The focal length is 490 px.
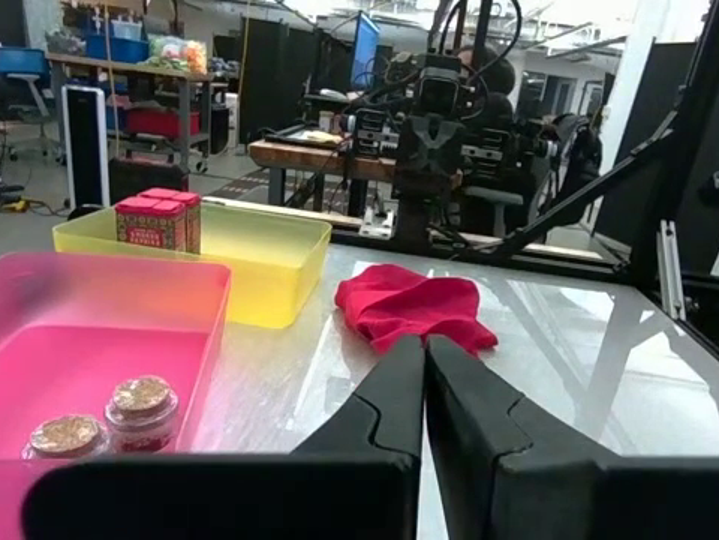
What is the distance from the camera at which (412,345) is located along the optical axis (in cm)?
9.8

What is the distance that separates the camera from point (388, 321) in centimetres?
44.9

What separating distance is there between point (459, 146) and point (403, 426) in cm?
54.2

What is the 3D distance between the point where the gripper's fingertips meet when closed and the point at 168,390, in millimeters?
224

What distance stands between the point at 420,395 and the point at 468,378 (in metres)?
0.011

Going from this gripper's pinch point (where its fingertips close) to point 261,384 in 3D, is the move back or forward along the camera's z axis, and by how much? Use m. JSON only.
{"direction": "forward", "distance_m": 0.295}

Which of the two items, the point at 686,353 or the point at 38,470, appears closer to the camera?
the point at 38,470

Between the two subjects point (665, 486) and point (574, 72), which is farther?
point (574, 72)

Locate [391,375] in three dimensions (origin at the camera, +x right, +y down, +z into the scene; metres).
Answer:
(0.005, 0.018, 0.081)

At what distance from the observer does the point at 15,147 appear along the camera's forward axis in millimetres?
4056

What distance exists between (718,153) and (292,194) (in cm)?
258.4

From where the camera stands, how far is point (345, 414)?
0.068 m

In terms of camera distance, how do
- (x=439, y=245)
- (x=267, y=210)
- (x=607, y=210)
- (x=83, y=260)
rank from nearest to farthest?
(x=83, y=260) → (x=439, y=245) → (x=267, y=210) → (x=607, y=210)

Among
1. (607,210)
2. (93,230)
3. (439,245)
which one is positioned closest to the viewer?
(93,230)

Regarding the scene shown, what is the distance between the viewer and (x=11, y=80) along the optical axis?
12.232 ft

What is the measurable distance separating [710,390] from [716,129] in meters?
3.139

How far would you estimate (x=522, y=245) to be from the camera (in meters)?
0.736

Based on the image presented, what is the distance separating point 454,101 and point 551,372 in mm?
328

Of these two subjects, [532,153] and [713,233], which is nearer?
[532,153]

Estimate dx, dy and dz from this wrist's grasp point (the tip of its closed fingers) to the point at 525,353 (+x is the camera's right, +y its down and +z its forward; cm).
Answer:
(15.9, 6.7, 39.2)

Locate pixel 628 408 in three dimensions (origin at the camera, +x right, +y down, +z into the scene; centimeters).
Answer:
(24.4, 12.6, 42.6)

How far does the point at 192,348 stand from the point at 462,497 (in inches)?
15.78

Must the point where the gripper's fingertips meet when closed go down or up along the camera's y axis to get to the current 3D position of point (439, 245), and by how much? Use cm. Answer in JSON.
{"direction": "up", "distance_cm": 5.9}

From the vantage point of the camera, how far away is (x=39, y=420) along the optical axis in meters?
0.335

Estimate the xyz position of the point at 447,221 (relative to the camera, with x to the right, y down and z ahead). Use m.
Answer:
(0.144, -0.080, 0.789)

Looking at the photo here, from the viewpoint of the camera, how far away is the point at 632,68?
3693mm

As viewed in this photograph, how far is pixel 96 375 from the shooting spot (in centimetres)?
38.6
